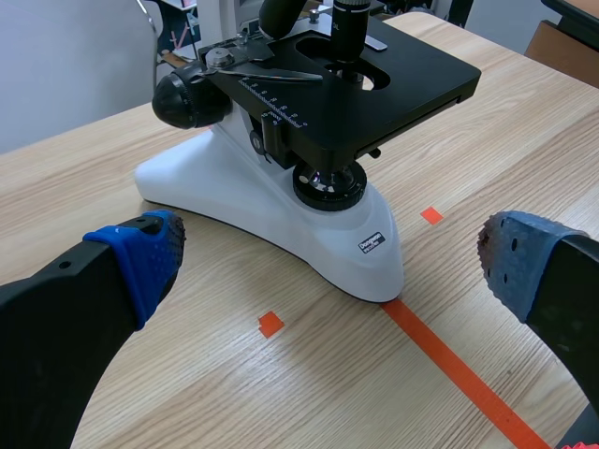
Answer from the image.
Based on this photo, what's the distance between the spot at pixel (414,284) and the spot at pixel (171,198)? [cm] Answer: Estimated: 26.3 cm.
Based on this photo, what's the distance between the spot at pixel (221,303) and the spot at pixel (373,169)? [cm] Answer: Estimated: 24.8 cm.
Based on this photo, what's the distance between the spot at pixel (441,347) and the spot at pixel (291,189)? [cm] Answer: Estimated: 19.1 cm.
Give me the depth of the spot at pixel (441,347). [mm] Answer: Roughly 318 mm from the viewpoint.
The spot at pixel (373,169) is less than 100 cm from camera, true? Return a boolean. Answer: true
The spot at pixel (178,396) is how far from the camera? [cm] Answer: It's 28.9 cm away.
